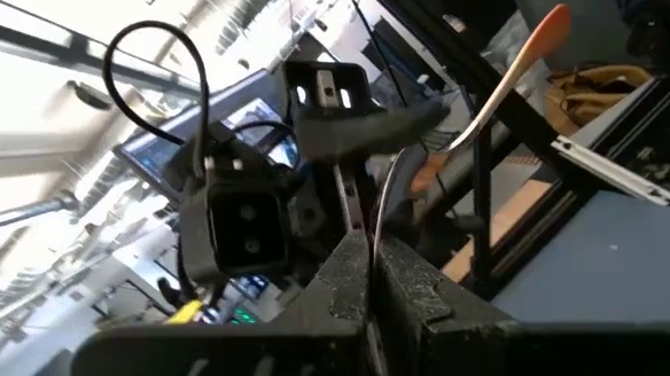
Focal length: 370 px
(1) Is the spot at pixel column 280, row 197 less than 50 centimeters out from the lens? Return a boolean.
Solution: true
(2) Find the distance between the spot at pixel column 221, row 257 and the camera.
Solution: The distance from the camera to the spot at pixel column 221, row 257 comes out to 18.4 centimeters.
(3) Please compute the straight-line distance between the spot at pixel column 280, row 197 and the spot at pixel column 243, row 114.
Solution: As the crow flies, the spot at pixel column 280, row 197 to the spot at pixel column 243, row 114 is 102.6 centimeters.
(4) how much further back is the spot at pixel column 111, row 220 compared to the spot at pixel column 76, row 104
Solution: The extra depth of the spot at pixel column 111, row 220 over the spot at pixel column 76, row 104 is 126.9 centimeters.
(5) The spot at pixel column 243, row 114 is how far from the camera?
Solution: The camera sees the spot at pixel column 243, row 114 at a depth of 117.4 centimeters.
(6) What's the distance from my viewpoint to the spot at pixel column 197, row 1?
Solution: Relative to the camera, the spot at pixel column 197, row 1 sits at a depth of 378.4 centimeters.
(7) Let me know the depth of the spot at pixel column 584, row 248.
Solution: The distance between the lens and the spot at pixel column 584, row 248 is 50.4 centimeters.
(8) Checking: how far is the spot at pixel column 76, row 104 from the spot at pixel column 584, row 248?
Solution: distance from the spot at pixel column 76, row 104 to the spot at pixel column 584, row 248 is roughly 420.5 centimeters
